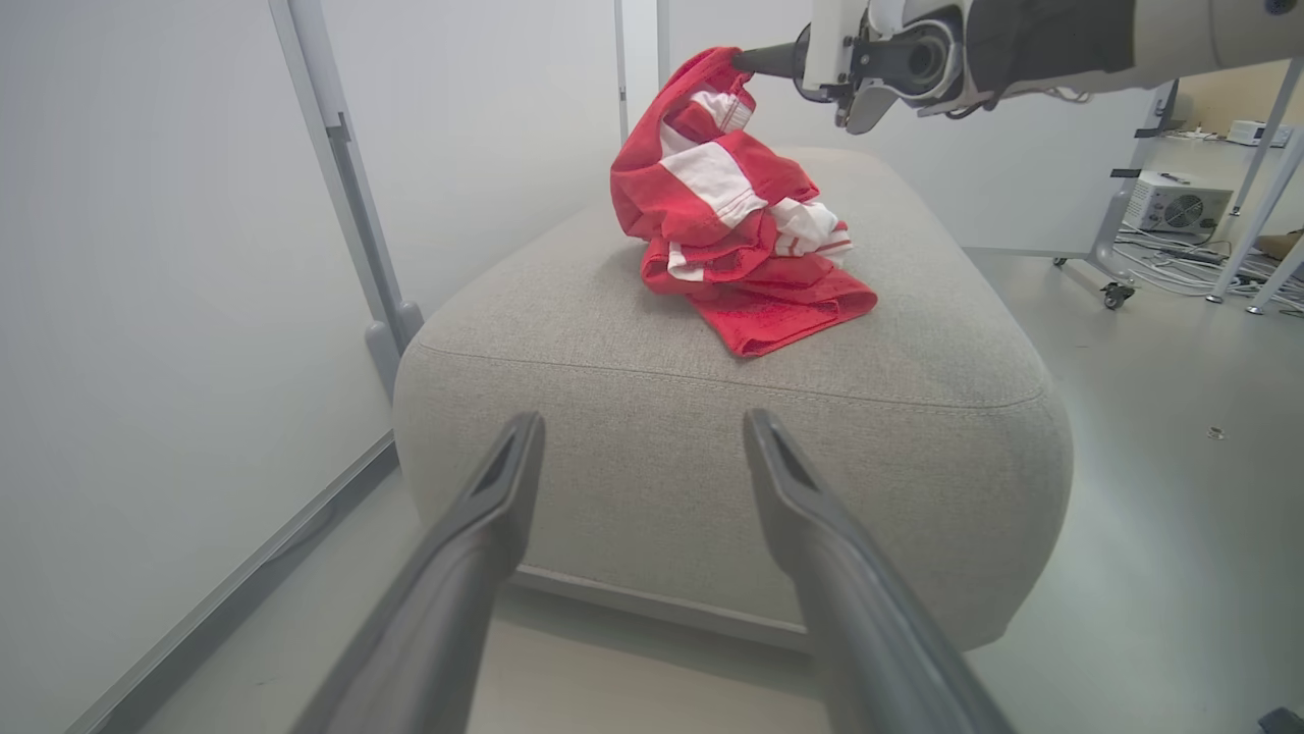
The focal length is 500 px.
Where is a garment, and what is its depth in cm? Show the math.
Location: (749, 243)
Endpoints: (652, 103), (797, 339)
Size in pixels = sqrt((797 - 652)^2 + (339 - 103)^2) = 277 px
Physical size: about 21.8 cm
Depth = focal length * physical size / size in pixels = 500 * 21.8 / 277 = 39.4 cm
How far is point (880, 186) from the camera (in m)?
0.73
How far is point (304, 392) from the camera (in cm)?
61.4
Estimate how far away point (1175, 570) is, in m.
0.60
